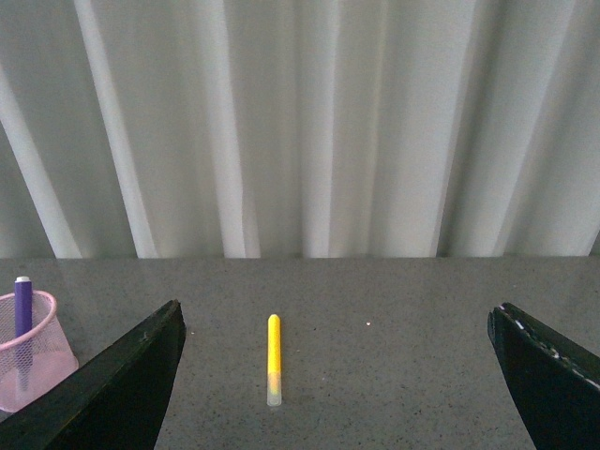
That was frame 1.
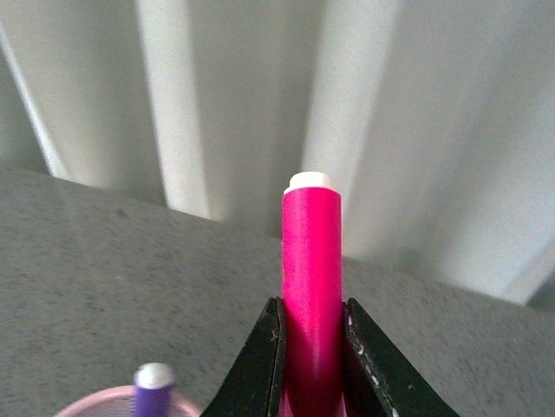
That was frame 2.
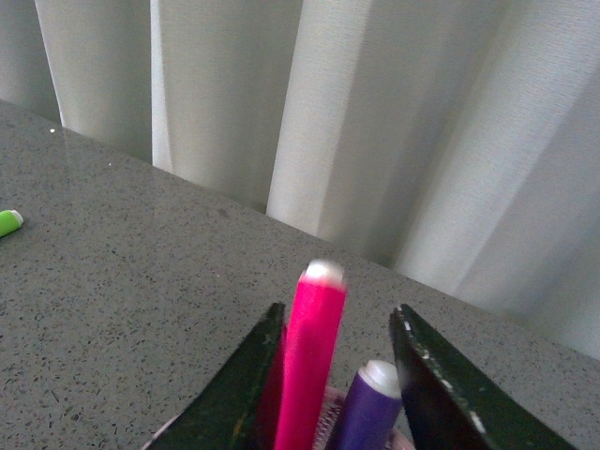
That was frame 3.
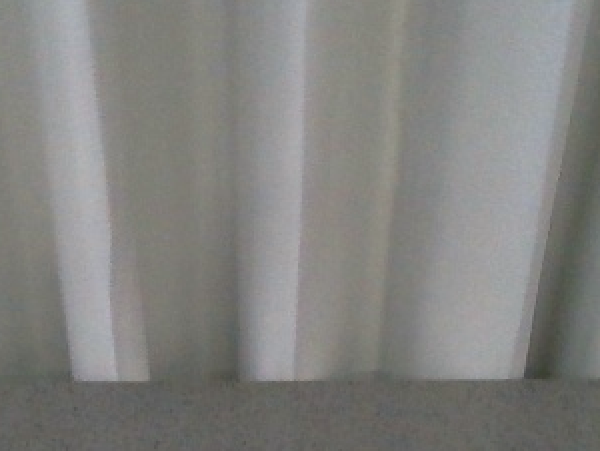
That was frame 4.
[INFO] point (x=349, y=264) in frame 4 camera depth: 630mm.
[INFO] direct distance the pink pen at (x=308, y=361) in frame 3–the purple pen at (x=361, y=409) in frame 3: 18mm.
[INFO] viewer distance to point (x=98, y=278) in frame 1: 600mm.
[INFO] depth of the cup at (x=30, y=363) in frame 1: 366mm.
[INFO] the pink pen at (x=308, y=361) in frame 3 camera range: 103mm.
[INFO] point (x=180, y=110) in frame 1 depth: 568mm.
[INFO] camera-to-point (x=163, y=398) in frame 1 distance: 89mm.
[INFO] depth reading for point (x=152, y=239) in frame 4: 610mm.
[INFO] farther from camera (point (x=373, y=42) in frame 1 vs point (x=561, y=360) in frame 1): Point (x=373, y=42) in frame 1.
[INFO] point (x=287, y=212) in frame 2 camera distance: 102mm.
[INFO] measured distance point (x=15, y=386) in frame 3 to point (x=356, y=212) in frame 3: 289mm.
